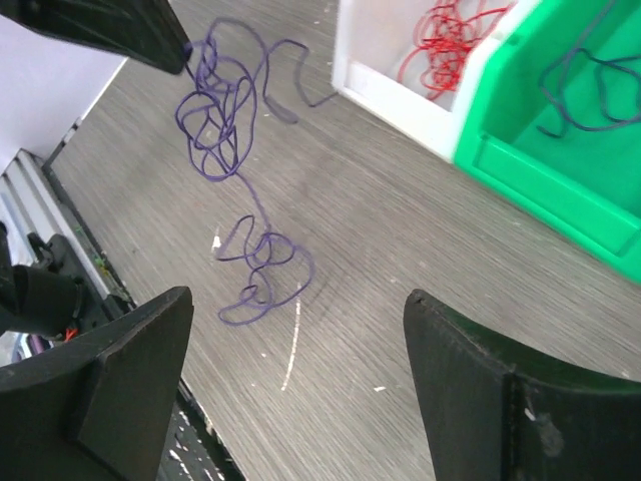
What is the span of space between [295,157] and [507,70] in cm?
18.6

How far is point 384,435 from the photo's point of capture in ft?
0.886

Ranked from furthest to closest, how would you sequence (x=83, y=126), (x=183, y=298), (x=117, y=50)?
(x=83, y=126) > (x=117, y=50) > (x=183, y=298)

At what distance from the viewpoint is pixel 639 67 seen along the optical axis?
0.268 meters

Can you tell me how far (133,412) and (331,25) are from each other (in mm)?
390

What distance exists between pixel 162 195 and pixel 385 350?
27.9 cm

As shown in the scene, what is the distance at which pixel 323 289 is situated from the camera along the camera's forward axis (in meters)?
0.321

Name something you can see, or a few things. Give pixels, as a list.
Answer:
- held knot (219, 110)
- purple cable (622, 70)

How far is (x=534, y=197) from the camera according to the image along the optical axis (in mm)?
240

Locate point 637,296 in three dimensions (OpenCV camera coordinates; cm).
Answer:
(16.9, 3.0, 23.6)

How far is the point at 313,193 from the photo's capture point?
352mm

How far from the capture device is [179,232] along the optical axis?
408 millimetres

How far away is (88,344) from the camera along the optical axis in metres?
0.092

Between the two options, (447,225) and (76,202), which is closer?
(447,225)

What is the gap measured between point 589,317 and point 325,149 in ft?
0.723

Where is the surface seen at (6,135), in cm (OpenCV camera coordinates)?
(-44.1, -14.7, 58.7)

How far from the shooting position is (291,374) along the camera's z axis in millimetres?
311

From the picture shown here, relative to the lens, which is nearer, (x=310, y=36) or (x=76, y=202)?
(x=310, y=36)
